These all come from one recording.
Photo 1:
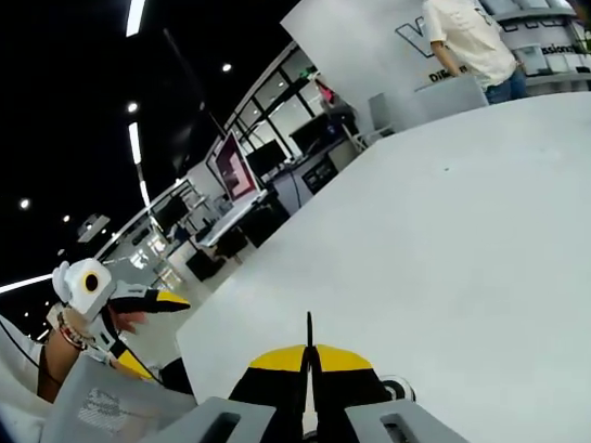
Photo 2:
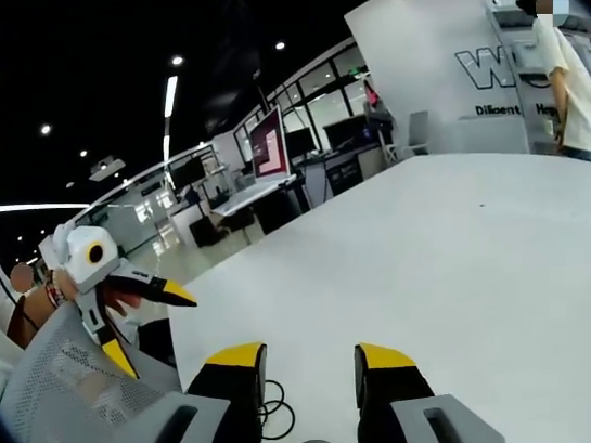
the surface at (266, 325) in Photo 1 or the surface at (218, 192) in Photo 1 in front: surface at (266, 325) in Photo 1
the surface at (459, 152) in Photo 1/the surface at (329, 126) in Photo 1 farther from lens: surface at (329, 126) in Photo 1
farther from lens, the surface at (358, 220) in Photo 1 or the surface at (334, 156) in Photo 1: surface at (334, 156) in Photo 1
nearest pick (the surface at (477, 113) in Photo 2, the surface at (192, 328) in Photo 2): surface at (192, 328) in Photo 2
